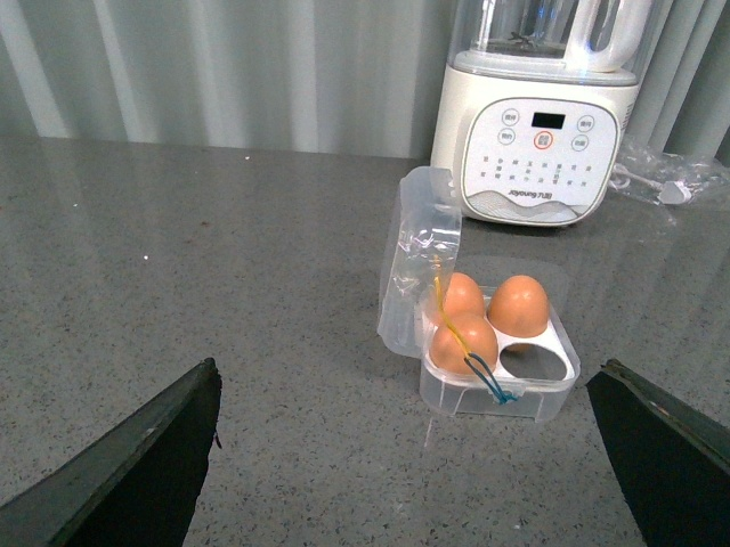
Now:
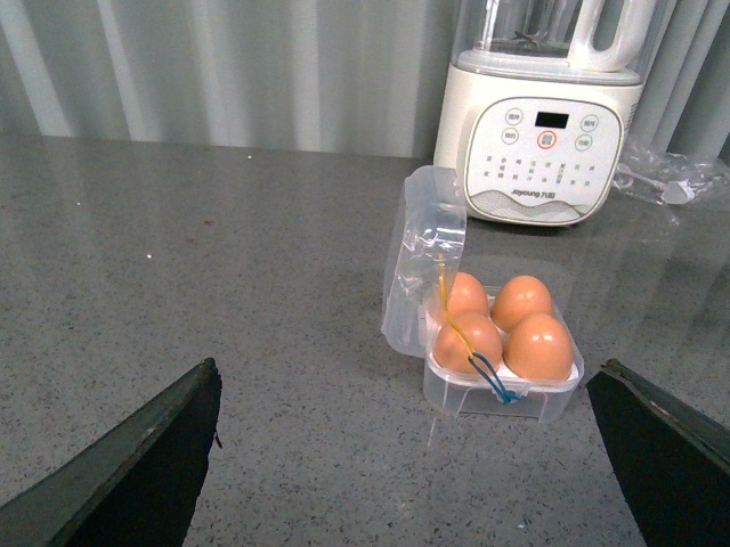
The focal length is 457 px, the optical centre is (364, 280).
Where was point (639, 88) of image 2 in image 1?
[635, 88]
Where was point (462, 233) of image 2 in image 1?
[457, 233]
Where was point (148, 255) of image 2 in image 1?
[145, 257]
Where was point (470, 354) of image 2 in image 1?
[466, 355]
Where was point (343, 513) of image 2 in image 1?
[339, 514]
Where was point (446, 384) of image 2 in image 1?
[442, 385]
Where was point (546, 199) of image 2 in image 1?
[543, 200]
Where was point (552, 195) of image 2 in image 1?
[549, 195]
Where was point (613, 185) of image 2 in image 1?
[609, 185]
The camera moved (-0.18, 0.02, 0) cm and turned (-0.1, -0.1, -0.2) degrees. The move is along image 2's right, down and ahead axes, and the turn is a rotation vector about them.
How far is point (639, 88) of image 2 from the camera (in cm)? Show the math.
Match in image 1: (635, 88)
Lens distortion: small
Without the rotation = (635, 88) rotated by (0.1, 0.1, 0.2) degrees = (637, 88)
Parallax in x = 637 - 639 = -2 px, too small to triangulate
Depth: about 46.3 cm
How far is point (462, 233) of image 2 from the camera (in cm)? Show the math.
Match in image 1: (457, 233)
Lens distortion: small
Without the rotation = (457, 233) rotated by (0.1, 0.1, 0.2) degrees = (458, 233)
Parallax in x = 458 - 462 = -4 px, too small to triangulate
Depth: about 23.3 cm
